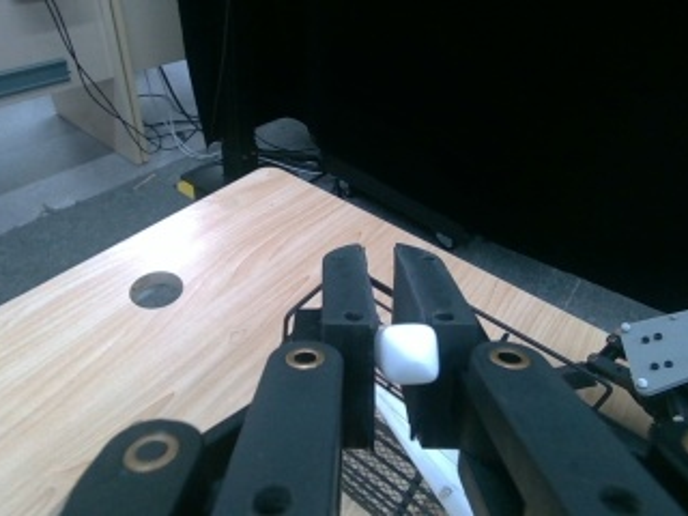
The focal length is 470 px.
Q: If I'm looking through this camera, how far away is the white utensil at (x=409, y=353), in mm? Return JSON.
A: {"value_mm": 77}
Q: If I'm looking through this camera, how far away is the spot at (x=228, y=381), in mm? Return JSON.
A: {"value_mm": 381}
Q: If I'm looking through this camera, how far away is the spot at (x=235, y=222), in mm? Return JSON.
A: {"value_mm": 537}
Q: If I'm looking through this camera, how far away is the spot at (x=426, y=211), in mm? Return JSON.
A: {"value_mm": 1471}
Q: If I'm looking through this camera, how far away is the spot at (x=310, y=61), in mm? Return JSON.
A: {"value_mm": 1461}
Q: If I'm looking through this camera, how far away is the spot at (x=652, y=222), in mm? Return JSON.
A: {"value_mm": 1101}
